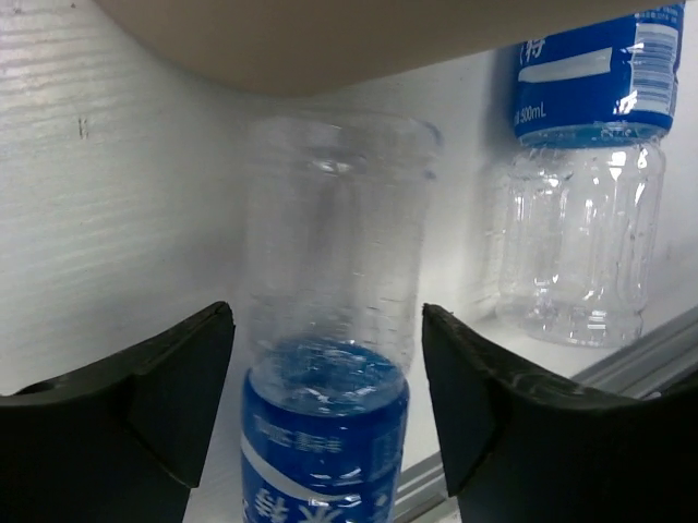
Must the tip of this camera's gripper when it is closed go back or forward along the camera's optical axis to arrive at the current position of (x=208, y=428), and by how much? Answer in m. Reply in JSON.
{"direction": "back", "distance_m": 0.025}

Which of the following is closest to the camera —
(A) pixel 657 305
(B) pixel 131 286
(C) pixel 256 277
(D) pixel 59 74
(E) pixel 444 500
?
(D) pixel 59 74

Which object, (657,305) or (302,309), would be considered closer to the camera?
(302,309)

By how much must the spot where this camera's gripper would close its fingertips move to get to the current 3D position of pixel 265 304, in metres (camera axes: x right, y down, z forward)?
(-0.027, 0.000, 0.035)

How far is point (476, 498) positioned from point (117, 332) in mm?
136

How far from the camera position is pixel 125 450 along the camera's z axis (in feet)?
0.252

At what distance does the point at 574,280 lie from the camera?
195mm

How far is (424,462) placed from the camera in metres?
0.244

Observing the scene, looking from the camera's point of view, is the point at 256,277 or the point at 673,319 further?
the point at 673,319

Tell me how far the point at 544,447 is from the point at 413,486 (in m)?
0.211

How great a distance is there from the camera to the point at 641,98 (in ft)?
0.558

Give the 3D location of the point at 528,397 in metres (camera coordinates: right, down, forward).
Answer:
(0.031, 0.021, 0.069)

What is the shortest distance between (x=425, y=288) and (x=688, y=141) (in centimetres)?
23.1

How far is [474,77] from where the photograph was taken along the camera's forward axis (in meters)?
0.208

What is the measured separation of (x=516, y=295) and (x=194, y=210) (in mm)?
157

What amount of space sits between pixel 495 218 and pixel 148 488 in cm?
20.1

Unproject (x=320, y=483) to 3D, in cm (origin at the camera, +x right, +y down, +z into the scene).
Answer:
(-0.7, 7.5, 14.6)

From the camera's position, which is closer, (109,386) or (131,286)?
(109,386)

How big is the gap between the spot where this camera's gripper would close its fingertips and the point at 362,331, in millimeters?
63

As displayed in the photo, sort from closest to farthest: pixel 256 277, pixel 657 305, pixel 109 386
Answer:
pixel 109 386
pixel 256 277
pixel 657 305

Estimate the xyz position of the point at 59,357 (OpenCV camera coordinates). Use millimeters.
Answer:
(-103, 34, 155)

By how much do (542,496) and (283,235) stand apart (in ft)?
0.453

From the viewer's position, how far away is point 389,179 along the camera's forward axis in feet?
0.654

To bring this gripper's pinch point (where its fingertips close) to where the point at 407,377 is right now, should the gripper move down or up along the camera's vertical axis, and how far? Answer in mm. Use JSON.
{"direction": "down", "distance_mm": 42}

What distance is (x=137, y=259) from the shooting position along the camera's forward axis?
0.159 meters

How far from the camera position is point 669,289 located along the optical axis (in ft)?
1.039

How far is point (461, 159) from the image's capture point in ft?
0.702
